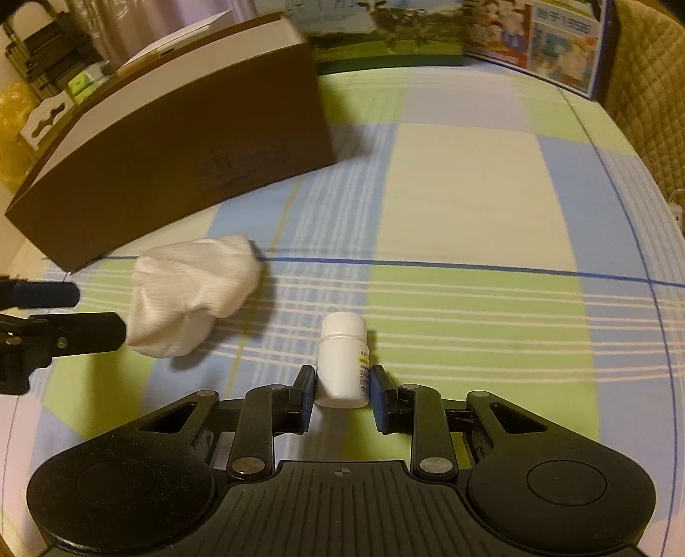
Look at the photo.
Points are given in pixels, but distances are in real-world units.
distance from the spot at 186,331 to the spot at 415,150? Reply in plain English.
Answer:
Just about 24.2 centimetres.
The spot at 186,195 is how far from the camera? Reply in plain English.
Answer:
25.7 centimetres, roughly.
Tell me if the spot at 331,426 is beyond 7 centimetres from the camera. Reply YES or NO.
Answer:
YES
At what distance from the camera does the spot at 428,52 appear? Reply in plain English.
Answer:
It's 34.3 centimetres away.
